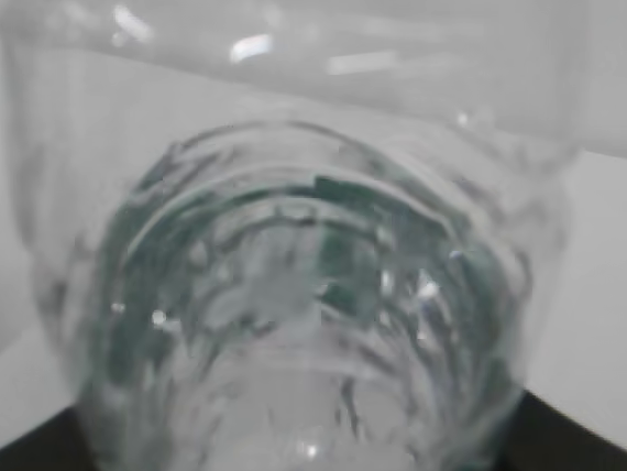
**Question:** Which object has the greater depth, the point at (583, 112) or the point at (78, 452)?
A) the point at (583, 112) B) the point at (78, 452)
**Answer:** A)

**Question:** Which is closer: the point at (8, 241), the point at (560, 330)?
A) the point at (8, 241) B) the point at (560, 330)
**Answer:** B)

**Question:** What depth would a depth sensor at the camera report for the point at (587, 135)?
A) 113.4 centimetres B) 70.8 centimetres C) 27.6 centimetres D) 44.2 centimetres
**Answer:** D)

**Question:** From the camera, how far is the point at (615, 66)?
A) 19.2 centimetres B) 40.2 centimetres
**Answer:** B)

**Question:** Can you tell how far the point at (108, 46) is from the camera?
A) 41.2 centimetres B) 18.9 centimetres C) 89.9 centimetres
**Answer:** A)

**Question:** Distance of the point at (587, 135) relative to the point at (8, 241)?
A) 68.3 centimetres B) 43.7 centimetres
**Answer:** B)

